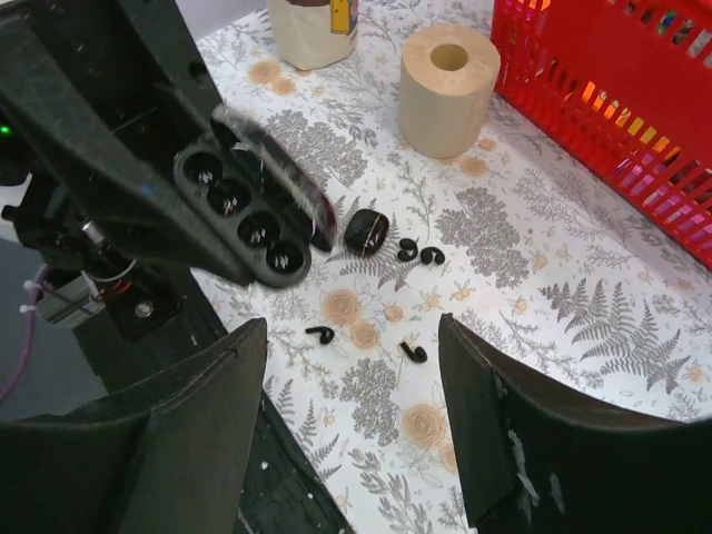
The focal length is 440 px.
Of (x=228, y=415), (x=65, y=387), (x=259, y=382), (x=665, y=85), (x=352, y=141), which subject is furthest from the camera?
(x=352, y=141)

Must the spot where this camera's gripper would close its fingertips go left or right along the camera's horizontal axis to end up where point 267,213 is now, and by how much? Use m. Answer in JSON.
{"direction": "left", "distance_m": 0.033}

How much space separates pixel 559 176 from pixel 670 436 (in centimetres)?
54.4

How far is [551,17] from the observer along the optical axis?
42.7cm

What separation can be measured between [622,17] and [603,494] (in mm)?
443

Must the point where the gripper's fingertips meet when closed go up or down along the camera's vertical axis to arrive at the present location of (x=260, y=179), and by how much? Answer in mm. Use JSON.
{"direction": "up", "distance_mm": 55}

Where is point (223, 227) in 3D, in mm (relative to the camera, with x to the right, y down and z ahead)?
(-50, -17, 165)

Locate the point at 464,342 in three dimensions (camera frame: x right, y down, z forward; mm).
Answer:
(29, 19, 118)

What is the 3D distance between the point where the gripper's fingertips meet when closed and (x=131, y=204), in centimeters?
10.1

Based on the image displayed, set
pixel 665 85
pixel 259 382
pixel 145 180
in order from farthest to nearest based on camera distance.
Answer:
pixel 665 85 > pixel 145 180 > pixel 259 382

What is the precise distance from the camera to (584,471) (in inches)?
2.16

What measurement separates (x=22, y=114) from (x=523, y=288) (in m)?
0.444

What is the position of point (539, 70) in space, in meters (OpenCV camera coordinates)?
(0.206, -0.227, 0.489)

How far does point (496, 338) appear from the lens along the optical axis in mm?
453

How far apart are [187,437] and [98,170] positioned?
0.121 metres

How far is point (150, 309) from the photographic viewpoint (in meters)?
0.475

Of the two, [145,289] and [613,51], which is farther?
[145,289]

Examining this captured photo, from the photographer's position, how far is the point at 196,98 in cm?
17.8

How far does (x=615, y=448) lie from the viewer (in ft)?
0.158

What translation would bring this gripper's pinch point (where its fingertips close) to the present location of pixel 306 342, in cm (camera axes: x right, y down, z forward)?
(-5.1, 5.5, 31.2)

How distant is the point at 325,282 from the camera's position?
0.486 meters

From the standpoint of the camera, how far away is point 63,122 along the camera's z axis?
0.154m

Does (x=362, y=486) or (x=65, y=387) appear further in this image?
(x=65, y=387)

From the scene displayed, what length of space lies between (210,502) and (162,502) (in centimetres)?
2.4

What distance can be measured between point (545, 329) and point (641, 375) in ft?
0.328

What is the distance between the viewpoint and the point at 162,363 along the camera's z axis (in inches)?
18.06

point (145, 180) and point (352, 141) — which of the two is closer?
point (145, 180)
